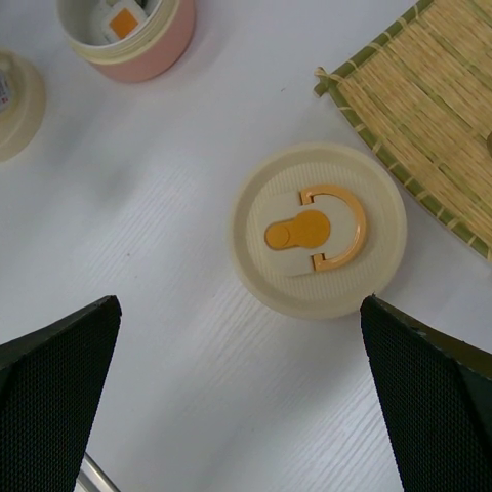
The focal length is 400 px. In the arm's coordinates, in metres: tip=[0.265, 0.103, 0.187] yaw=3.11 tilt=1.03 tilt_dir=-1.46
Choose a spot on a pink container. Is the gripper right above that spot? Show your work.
Pink container: at (149, 51)
Where the gripper would land: (279, 305)
Offset right in the image: about -0.112 m
Offset up in the image: about 0.210 m
Image right, in the arm's axes = (cos(yaw), sin(yaw)) = (cos(3.11), sin(3.11)) = (-1.000, 0.032)
Image up, in the arm's axes = (-sin(yaw), cos(yaw)) = (-0.032, -1.000)
Move = offset right * image right + offset up * image up = -0.112 * (-1.000, 0.032) + 0.210 * (-0.032, -1.000) = (0.105, -0.214) m
Target = tip + move = (0.265, 0.103) + (0.105, -0.214) = (0.370, -0.111) m
Length of the move = sqrt(0.105^2 + (-0.214)^2) = 0.238 m
Lined up (within 0.02 m)? 0.238 >= 0.02, so no
